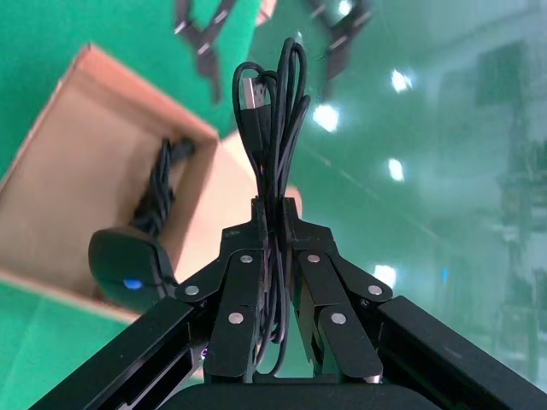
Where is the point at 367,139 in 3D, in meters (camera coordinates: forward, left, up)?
(1.948, -0.477, 0.335)

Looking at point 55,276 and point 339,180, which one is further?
point 339,180

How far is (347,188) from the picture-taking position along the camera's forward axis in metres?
1.79

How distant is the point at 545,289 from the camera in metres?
3.91

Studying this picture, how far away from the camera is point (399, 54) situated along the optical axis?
2.29m

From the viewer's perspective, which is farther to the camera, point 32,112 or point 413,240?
point 413,240

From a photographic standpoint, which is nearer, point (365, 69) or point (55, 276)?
point (55, 276)

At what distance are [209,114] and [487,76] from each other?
359.6 centimetres

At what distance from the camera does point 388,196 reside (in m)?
2.04

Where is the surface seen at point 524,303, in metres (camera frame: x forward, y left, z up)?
(3.455, -2.252, -0.890)

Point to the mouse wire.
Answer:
(273,110)

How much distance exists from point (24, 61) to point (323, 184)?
1402 millimetres

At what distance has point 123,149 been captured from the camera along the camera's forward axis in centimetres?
42.0

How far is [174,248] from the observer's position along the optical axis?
410 millimetres

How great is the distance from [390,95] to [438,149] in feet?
2.03

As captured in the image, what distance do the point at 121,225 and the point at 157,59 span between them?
0.715ft

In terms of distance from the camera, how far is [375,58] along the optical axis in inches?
82.23

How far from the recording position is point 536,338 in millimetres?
3564
